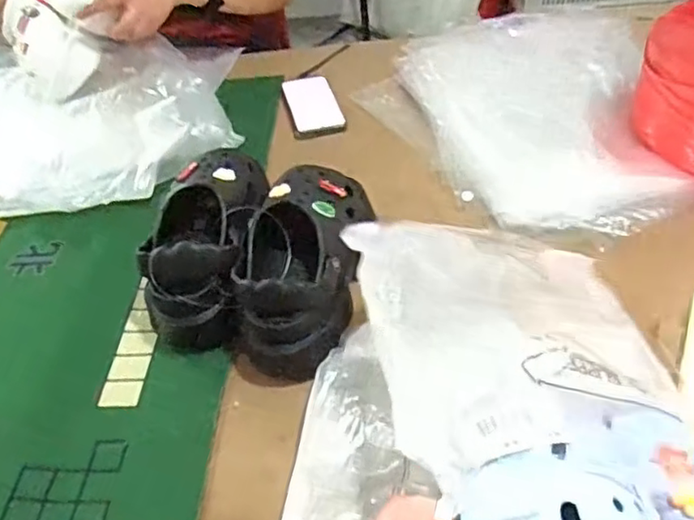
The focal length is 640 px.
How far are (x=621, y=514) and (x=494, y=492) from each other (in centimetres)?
6.6

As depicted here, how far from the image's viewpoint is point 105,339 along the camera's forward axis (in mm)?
661

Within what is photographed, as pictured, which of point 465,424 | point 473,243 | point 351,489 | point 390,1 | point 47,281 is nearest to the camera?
point 465,424

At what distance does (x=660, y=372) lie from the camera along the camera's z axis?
1.802 feet

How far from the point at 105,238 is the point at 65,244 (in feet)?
0.158

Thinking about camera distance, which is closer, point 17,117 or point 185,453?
point 185,453

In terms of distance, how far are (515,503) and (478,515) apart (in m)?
0.021

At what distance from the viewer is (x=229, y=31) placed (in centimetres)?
111.6

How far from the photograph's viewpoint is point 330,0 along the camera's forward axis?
2.279 m

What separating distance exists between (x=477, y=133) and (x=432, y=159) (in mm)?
75

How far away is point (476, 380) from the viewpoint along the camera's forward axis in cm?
45.3

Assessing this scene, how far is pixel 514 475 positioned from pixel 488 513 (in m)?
0.025

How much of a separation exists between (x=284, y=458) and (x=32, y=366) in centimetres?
29.0

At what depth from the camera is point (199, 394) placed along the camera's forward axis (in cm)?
61.2

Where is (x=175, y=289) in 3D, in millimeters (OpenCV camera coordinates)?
(-163, 28, 612)

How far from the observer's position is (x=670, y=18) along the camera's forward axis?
79.0 centimetres

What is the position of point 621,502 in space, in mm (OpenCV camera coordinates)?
(150, 132, 351)

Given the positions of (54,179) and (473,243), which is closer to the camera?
(473,243)

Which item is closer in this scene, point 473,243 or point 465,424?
point 465,424

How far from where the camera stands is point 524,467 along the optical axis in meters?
0.351

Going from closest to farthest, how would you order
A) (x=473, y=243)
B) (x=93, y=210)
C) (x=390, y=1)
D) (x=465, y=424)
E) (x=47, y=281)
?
(x=465, y=424)
(x=473, y=243)
(x=47, y=281)
(x=93, y=210)
(x=390, y=1)

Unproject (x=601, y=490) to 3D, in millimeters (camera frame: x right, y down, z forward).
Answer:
(138, 125, 349)

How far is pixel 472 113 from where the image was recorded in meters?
0.799
